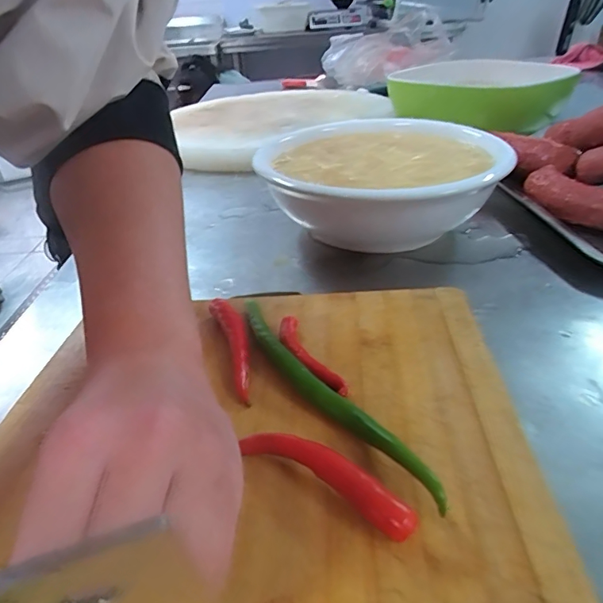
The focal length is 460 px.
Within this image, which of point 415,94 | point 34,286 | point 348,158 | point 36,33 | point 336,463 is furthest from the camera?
point 34,286

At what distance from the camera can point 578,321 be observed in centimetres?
31.1

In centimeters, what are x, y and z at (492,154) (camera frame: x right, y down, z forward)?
(18.5, -14.3, 44.2)

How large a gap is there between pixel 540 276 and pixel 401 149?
200 millimetres

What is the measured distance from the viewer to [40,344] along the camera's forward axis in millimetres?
2249

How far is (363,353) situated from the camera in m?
0.274

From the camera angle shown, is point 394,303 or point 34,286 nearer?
point 394,303

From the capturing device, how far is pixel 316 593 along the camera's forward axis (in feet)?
0.547

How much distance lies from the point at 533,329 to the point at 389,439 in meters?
0.169

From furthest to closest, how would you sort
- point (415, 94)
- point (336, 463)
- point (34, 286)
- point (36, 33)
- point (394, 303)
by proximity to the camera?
point (34, 286), point (415, 94), point (394, 303), point (36, 33), point (336, 463)

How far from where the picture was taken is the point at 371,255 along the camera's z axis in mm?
428

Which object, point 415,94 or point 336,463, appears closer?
point 336,463

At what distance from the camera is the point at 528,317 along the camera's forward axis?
0.328 meters

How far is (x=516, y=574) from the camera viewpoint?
16.5cm

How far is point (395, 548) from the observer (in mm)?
176

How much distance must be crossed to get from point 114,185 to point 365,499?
0.736 feet

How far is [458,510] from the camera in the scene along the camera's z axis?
18.6 cm

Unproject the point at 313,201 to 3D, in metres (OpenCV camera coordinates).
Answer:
(0.010, -0.083, 0.379)

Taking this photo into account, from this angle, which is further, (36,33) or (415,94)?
(415,94)

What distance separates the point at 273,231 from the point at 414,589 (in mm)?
380

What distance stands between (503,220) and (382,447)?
0.359 m

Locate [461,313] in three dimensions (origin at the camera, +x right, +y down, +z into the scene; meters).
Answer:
(0.104, 0.007, 0.296)

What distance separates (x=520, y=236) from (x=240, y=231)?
0.286 meters
